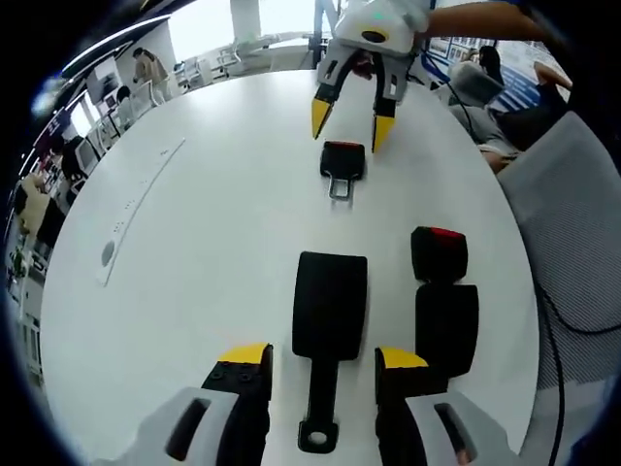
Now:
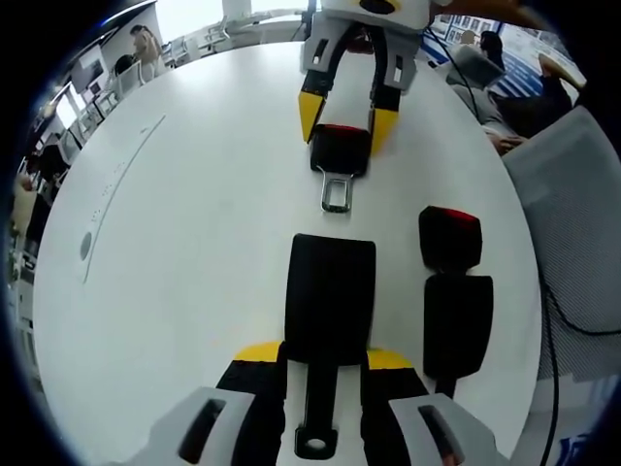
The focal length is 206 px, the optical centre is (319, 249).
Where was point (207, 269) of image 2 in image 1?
[225, 277]
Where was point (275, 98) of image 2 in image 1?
[285, 125]
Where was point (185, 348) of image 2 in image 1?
[201, 345]
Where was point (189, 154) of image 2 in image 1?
[208, 175]
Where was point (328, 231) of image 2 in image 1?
[331, 248]
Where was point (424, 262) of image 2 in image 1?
[415, 274]
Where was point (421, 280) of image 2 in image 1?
[413, 288]
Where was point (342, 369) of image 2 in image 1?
[341, 364]
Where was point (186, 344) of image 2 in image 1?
[203, 342]
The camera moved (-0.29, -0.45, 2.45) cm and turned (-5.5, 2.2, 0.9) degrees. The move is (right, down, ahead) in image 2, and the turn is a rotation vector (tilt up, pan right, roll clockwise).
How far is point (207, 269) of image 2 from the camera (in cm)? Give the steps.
In image 1: (225, 277)
Lens distortion: too large to triangulate
Estimated depth ≈ 13.6 cm
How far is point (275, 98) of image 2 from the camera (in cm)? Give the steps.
In image 1: (285, 125)
Lens distortion: too large to triangulate
Estimated depth ≈ 21.4 cm
